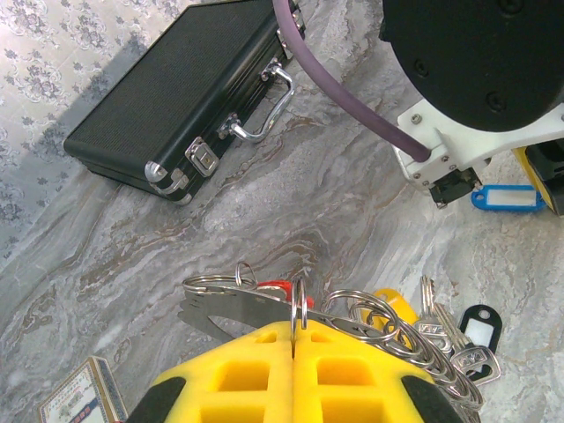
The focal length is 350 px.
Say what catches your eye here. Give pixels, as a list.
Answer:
- keyring (300, 304)

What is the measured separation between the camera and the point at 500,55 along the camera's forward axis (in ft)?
0.275

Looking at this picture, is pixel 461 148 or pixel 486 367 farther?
pixel 486 367

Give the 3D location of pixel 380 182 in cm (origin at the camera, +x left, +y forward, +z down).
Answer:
(-8.3, 30.5, -2.6)

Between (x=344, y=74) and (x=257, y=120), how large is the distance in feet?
0.377

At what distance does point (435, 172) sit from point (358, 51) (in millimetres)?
305

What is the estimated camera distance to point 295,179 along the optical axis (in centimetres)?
34.4

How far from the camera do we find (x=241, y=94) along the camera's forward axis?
396 mm

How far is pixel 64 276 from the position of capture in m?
0.397

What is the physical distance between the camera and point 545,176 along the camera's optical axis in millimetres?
178

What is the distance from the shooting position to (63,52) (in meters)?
0.513

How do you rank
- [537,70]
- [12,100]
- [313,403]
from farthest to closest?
1. [12,100]
2. [537,70]
3. [313,403]

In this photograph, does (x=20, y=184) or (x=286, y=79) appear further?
(x=20, y=184)

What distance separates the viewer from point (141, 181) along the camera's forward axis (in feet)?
1.201

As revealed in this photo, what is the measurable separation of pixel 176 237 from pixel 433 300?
0.252m

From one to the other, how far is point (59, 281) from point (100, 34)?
0.403m

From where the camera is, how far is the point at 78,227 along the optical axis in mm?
437

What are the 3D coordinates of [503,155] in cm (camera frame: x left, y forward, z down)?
(-17.5, 27.5, -4.5)
